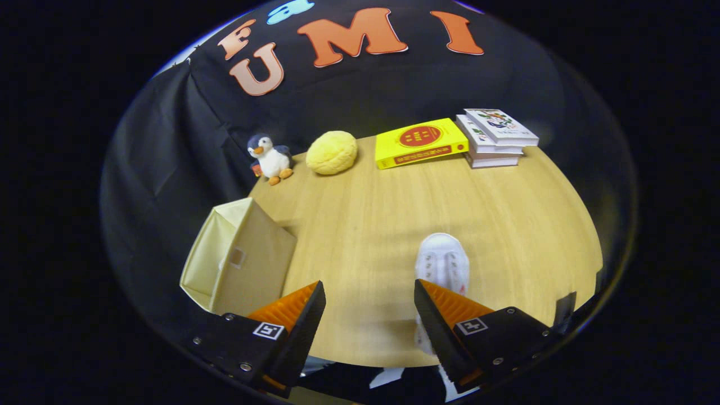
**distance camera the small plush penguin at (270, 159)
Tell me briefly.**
The small plush penguin at (270, 159) has a depth from the camera of 60.2 cm.

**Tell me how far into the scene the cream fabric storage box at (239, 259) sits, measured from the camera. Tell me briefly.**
The distance from the camera to the cream fabric storage box at (239, 259) is 26.5 cm.

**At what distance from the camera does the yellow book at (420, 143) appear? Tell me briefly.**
Along the camera's viewing axis, the yellow book at (420, 143) is 47.2 cm out.

